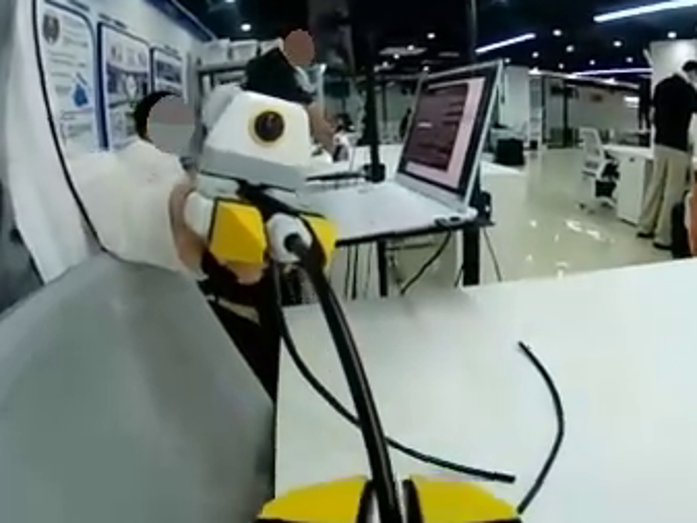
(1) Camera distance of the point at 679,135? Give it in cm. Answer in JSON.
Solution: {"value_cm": 247.0}
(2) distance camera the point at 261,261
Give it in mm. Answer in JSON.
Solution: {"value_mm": 206}
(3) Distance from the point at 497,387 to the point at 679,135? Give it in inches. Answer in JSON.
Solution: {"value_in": 127.0}
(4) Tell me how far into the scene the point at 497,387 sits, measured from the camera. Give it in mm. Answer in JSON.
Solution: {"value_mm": 478}
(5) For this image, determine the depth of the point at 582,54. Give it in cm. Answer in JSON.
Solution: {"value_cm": 443.4}
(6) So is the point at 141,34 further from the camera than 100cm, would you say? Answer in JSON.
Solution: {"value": true}
